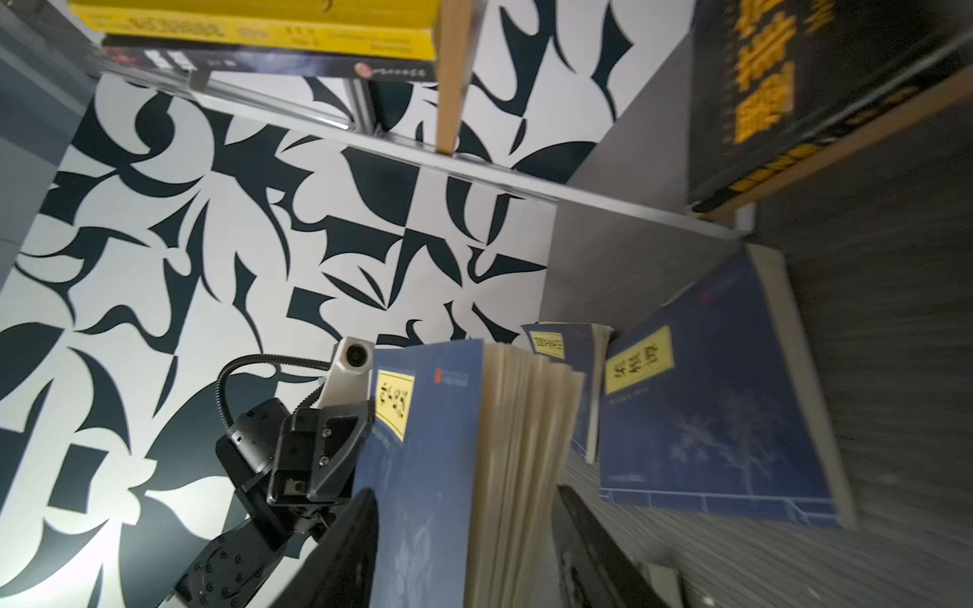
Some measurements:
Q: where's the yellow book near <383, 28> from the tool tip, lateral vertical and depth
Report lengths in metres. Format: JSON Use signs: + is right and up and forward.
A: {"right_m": -0.032, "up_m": 0.122, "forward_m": 0.117}
